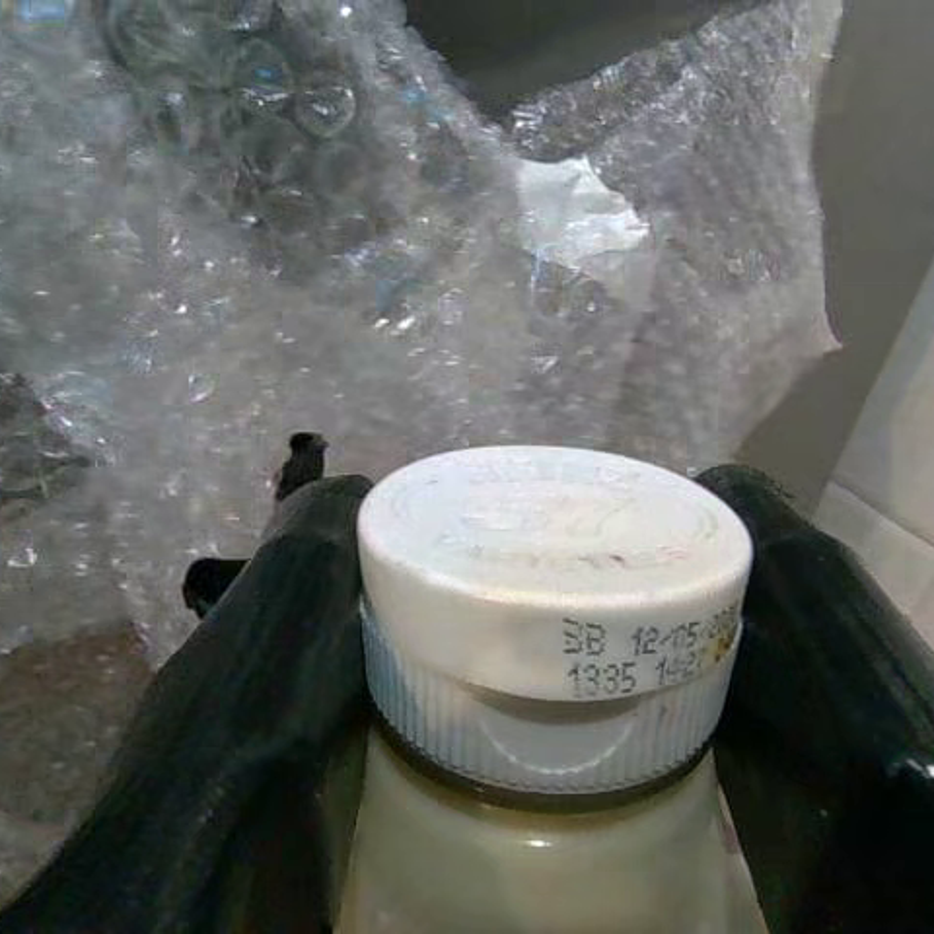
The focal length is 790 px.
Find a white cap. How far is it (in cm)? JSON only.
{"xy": [539, 574], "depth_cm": 6.2}
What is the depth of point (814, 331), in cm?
29.3
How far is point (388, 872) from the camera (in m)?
0.072
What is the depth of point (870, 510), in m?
0.607
